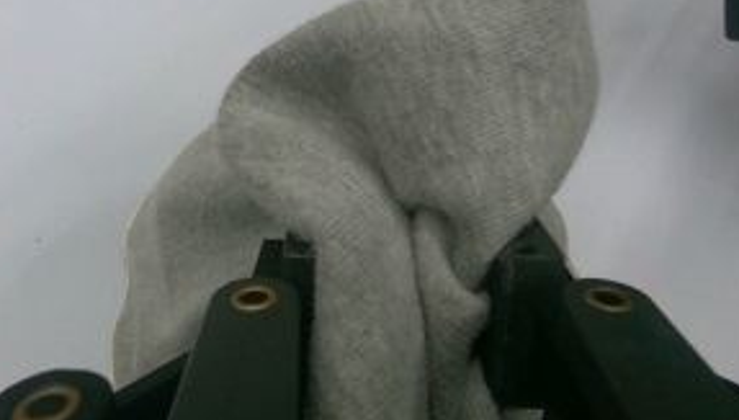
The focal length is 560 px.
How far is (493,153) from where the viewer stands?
3.22 inches

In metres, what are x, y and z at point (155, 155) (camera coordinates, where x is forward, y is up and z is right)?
(0.283, 0.028, -0.110)

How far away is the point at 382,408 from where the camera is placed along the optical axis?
7.7cm

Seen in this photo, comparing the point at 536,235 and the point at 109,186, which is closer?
the point at 536,235

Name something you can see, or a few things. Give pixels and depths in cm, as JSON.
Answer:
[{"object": "grey fabric", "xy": [413, 186], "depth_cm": 8.6}]

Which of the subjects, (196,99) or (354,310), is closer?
(354,310)

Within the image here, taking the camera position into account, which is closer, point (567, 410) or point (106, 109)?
point (567, 410)

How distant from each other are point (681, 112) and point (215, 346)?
33.4cm

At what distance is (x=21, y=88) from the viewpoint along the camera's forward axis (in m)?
0.296

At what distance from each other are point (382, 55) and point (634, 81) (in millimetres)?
302

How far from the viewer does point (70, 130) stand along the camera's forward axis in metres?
0.287

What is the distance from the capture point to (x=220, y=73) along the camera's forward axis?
31.2 cm

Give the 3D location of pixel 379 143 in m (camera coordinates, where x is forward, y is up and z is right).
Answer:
(0.085, 0.010, 0.002)

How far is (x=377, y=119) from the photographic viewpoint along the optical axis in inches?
3.29

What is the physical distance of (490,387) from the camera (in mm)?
88

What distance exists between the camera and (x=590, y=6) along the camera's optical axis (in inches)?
14.22

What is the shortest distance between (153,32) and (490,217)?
0.985 ft
